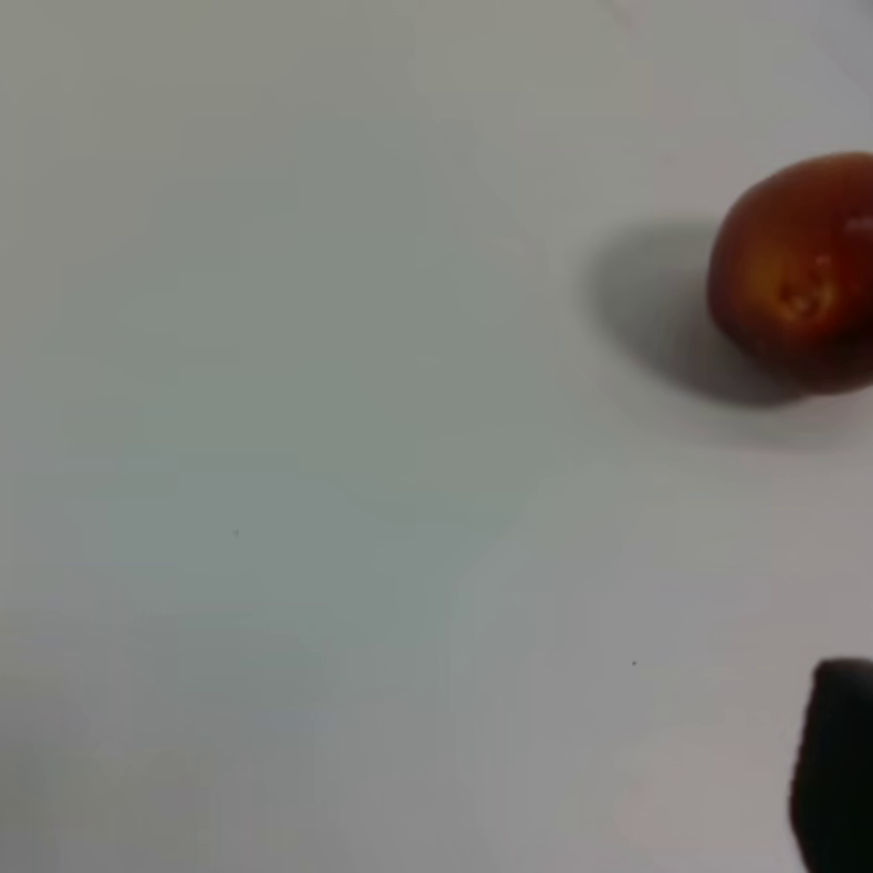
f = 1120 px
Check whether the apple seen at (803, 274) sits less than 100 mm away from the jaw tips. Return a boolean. False
